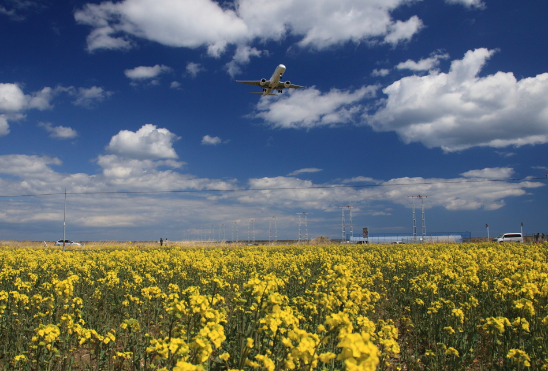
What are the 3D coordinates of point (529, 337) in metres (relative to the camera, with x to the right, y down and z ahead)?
(4.64, 2.76, 6.18)

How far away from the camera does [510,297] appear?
681 centimetres

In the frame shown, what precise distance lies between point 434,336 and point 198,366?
19.3ft

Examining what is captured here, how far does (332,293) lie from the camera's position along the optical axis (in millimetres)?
5574

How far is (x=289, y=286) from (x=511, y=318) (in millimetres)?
5348

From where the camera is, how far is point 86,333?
430 centimetres

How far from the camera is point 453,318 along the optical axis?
7105mm

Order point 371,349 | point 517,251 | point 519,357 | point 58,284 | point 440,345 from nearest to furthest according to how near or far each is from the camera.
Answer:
point 371,349 → point 519,357 → point 58,284 → point 440,345 → point 517,251

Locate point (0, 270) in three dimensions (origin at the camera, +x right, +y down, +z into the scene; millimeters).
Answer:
(-9610, 2986, 11660)

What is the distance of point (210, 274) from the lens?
1009 centimetres

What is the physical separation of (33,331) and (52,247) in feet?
105

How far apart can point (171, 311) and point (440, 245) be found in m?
25.2

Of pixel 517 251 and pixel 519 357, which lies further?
pixel 517 251

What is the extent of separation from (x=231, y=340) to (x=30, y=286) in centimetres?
518

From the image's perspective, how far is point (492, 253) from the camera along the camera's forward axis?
45.6 ft

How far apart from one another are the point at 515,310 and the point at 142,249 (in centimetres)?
2543

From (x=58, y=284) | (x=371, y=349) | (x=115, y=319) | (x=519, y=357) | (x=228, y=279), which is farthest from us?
(x=228, y=279)

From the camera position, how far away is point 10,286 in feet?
29.0

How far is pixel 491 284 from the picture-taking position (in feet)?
30.8

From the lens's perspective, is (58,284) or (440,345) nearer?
(58,284)

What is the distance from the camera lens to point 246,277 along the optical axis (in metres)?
9.86

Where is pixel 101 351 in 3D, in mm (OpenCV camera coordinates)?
(-2750, 2650, 5329)

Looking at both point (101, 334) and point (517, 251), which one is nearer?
point (101, 334)
